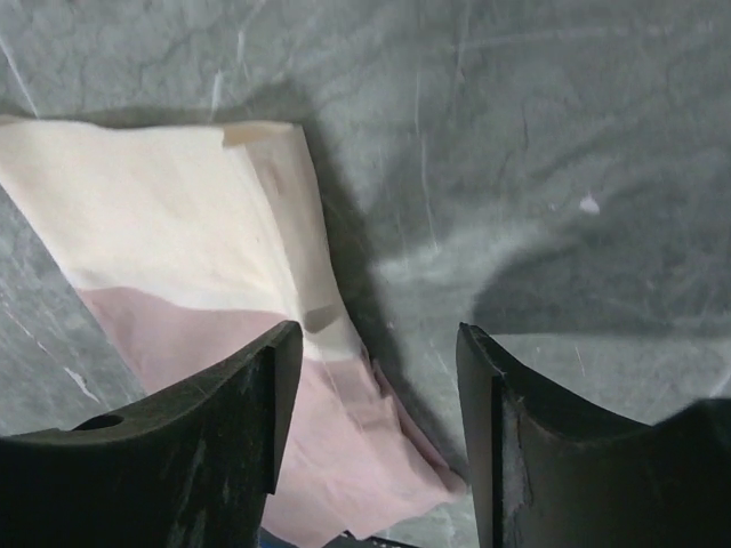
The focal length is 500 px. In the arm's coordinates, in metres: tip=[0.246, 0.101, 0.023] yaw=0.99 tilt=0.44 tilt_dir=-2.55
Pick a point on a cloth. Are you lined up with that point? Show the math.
Cloth: at (173, 211)
Where the gripper would land: (399, 302)
Offset right in the image ≈ -0.081 m
Offset up in the image ≈ 0.018 m
Image right, in the arm's axes = (cos(yaw), sin(yaw)) = (cos(0.99), sin(0.99)) = (0.549, 0.836)
Image up, in the arm's axes = (-sin(yaw), cos(yaw)) = (-0.836, 0.549)
Move = offset right · image right + offset up · image up = -0.081 · (0.549, 0.836) + 0.018 · (-0.836, 0.549) = (-0.060, -0.058) m
Goal = tip + move = (0.246, 0.101) + (-0.060, -0.058) = (0.186, 0.043) m
Length of the move = √((-0.060)² + (-0.058)²) = 0.083 m
Lined up (within 0.02 m)? 0.083 ≥ 0.02, so no
